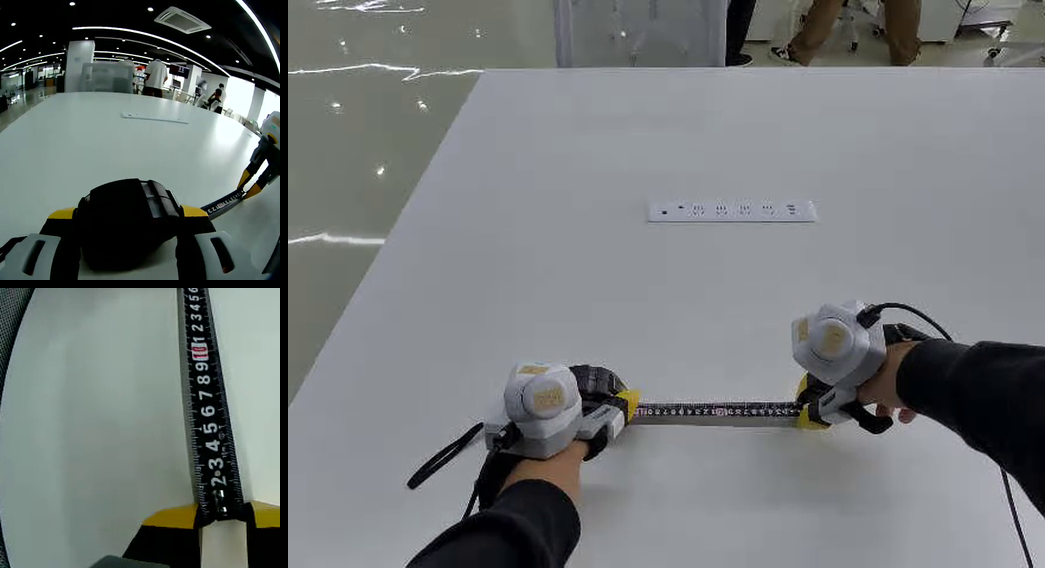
Q1. How far does the numbered blade near (x=206, y=399) sit from pixel (x=158, y=376), in meters? A rough figure will do. Leave out the unit.
A1. 0.05

Q2. Based on this photo, what's the distance between pixel (x=20, y=460) and pixel (x=185, y=328), in meters? A rough figure will do. Leave out the unit.
A2. 0.17

Q3. What is the depth value of the numbered blade near (x=206, y=399), in meters? A rough figure will do. Leave out the unit.
A3. 0.12

Q4. Of pixel (x=155, y=380) and pixel (x=185, y=328), which is a longer way from the camera?
A4. pixel (x=155, y=380)

Q5. From this vantage point, how far off is pixel (x=93, y=347), in meters? A rough figure will do. Leave out the unit.
A5. 0.18

Q6. Given pixel (x=20, y=460) and pixel (x=144, y=479), return the one farther from the camera.
A6. pixel (x=20, y=460)

Q7. What is the depth value of pixel (x=158, y=376), in meters? A rough figure will do. Leave out the unit.
A7. 0.16

Q8. Pixel (x=144, y=479) to pixel (x=163, y=456), how far, in meters? A rough figure will do. Leave out the unit.
A8. 0.02

